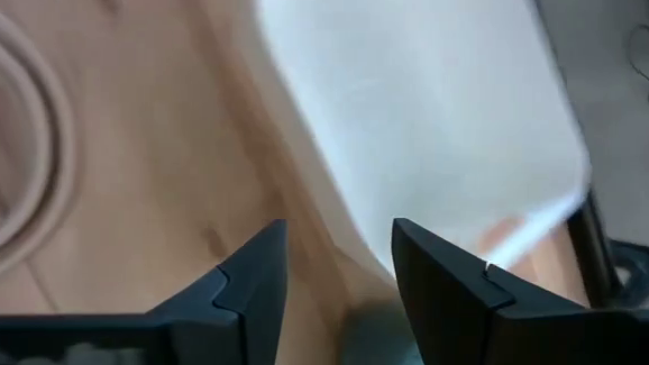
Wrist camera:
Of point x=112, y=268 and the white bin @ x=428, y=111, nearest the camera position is point x=112, y=268.
